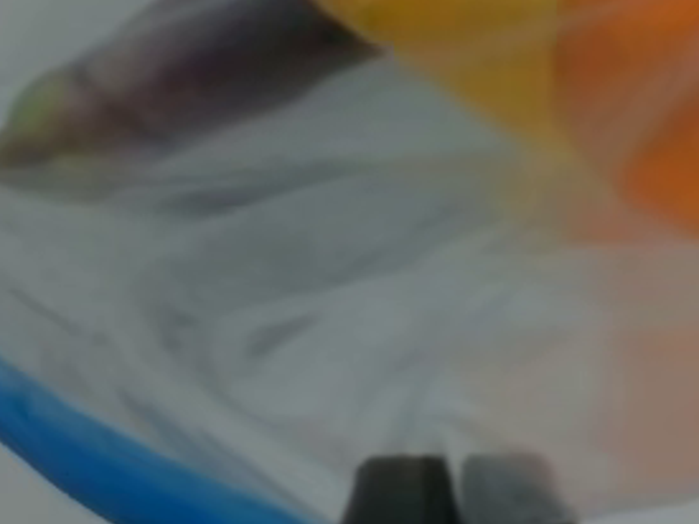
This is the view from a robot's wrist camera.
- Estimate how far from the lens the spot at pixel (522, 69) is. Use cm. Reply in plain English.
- Looking through the camera, the spot at pixel (522, 69) is about 35.6 cm away.
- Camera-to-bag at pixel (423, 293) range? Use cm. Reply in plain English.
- The bag at pixel (423, 293) sits 37.1 cm from the camera.
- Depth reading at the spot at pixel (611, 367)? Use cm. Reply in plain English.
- The scene depth at the spot at pixel (611, 367) is 33.3 cm.
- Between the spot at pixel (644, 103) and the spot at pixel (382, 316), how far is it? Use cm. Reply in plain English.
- From the spot at pixel (382, 316) to the spot at pixel (644, 103) it is 8.7 cm.
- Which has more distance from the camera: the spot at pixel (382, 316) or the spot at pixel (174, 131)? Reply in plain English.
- Of the pair the spot at pixel (174, 131) and the spot at pixel (382, 316), the one farther out is the spot at pixel (174, 131).
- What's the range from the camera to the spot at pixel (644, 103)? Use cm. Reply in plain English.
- The spot at pixel (644, 103) appears at a camera distance of 32.9 cm.
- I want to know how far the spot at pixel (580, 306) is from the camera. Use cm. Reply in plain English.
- The camera sees the spot at pixel (580, 306) at a depth of 34.2 cm.
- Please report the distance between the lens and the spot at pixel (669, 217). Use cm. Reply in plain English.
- The spot at pixel (669, 217) is at a depth of 32.9 cm.
